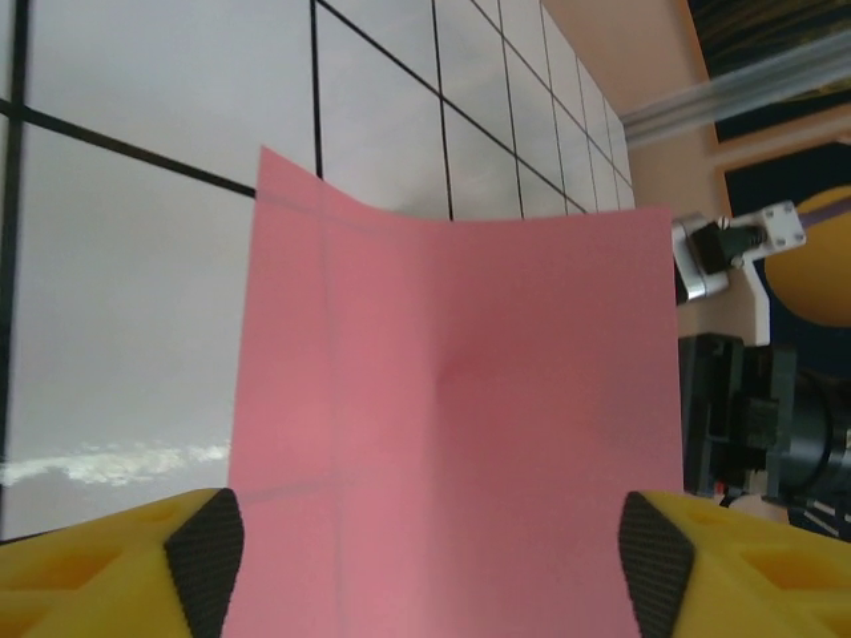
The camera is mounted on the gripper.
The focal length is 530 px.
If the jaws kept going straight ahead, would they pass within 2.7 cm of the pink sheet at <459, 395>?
No.
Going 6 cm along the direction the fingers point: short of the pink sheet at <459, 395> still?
Yes.
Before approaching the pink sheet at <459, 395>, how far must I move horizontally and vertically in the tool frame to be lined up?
Right: 1.4 cm and down: 6.3 cm.
